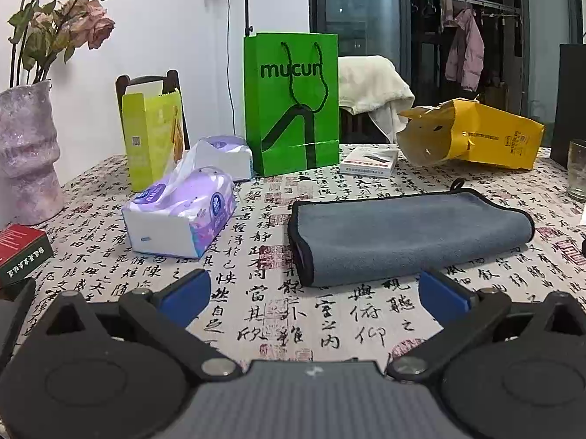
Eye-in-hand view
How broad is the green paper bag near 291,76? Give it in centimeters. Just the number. 18
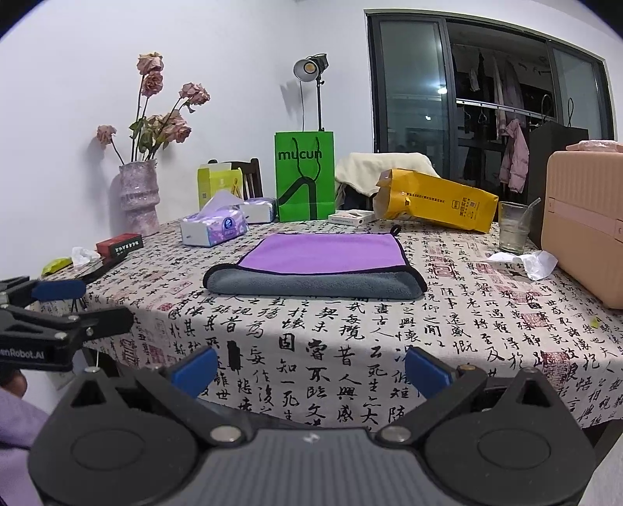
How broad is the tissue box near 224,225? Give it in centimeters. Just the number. 7
